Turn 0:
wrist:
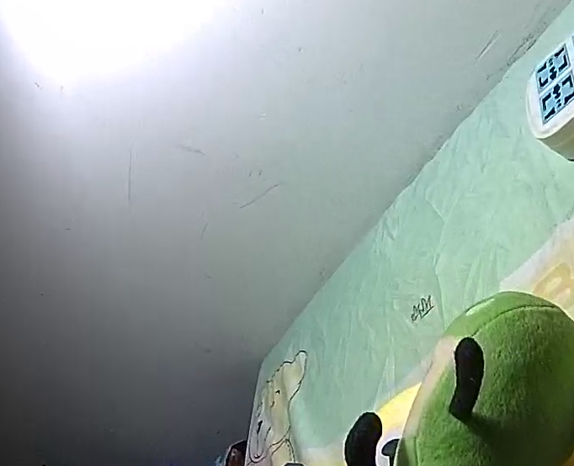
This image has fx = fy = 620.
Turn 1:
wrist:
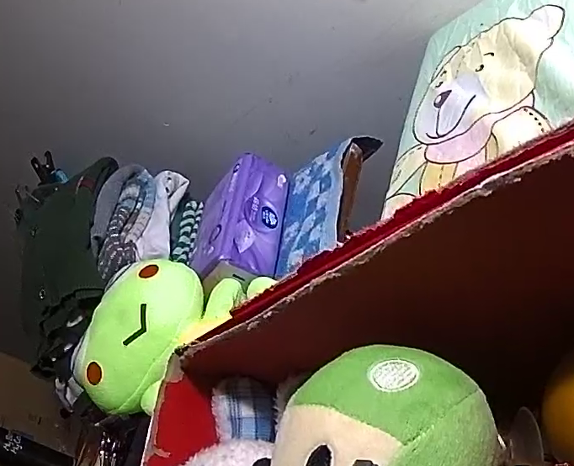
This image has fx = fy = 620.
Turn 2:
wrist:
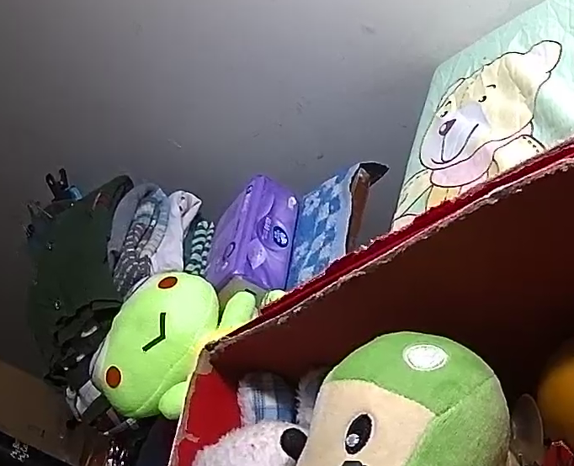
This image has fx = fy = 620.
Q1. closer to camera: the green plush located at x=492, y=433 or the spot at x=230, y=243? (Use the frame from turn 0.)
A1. green plush located at x=492, y=433

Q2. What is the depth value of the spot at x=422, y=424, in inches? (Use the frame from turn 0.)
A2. 8.9

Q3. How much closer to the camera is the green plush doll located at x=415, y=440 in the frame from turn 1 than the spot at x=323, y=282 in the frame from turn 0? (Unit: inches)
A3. 24.6

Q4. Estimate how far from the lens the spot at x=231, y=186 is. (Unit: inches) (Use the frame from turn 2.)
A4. 36.0

